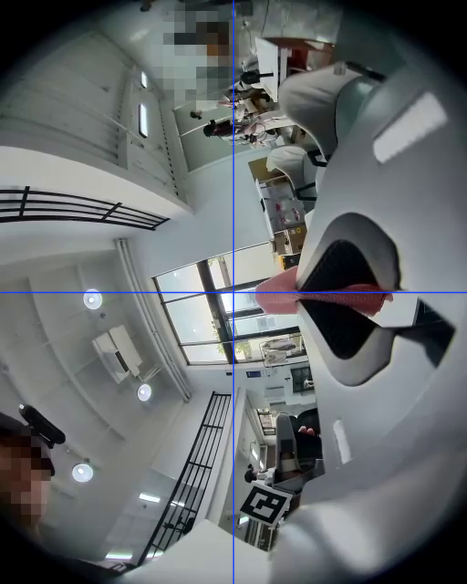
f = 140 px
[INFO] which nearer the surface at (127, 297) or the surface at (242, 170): the surface at (242, 170)
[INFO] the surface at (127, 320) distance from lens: 3.86 meters
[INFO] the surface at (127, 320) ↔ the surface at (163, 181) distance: 4.06 meters
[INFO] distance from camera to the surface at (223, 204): 2.75 meters
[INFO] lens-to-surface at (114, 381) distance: 2.75 meters
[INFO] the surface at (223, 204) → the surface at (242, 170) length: 0.91 meters
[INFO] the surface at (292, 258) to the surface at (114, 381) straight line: 5.50 meters
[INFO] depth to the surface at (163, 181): 2.24 meters
